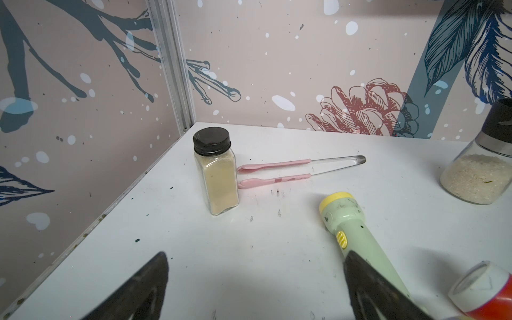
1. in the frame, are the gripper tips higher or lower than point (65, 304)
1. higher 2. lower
1. higher
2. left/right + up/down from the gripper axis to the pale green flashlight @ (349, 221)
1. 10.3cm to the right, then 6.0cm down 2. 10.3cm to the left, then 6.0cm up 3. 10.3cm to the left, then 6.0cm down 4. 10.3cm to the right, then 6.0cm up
1. 10.3cm to the right, then 6.0cm down
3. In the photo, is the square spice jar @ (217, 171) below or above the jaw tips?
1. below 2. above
2. above
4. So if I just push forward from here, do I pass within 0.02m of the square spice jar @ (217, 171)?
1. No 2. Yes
1. No
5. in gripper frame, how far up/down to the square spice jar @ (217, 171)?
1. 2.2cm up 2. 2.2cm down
2. 2.2cm down
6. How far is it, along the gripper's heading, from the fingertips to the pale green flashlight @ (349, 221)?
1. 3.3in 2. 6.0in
1. 3.3in
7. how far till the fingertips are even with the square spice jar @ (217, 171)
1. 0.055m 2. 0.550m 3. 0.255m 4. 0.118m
4. 0.118m
